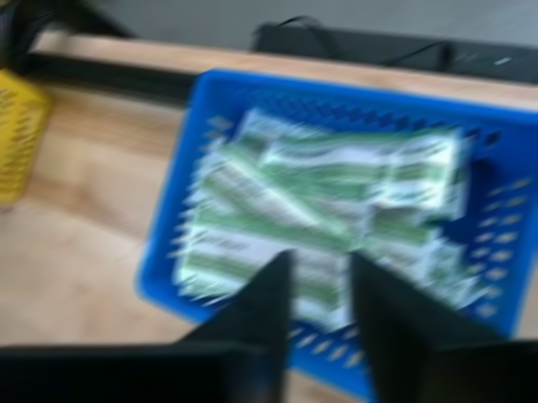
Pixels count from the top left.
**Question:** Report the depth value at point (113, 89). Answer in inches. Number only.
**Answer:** 10.7

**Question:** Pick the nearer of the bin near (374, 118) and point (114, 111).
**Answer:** bin near (374, 118)

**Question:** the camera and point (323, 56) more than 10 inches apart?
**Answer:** yes

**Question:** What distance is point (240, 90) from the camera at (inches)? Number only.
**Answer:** 6.9

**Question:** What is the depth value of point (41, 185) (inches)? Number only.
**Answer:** 11.8

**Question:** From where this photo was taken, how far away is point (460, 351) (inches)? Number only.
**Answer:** 1.8

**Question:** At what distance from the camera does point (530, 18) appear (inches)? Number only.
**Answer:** 33.8

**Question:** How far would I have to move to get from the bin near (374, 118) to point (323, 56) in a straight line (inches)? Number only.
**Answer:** 18.5

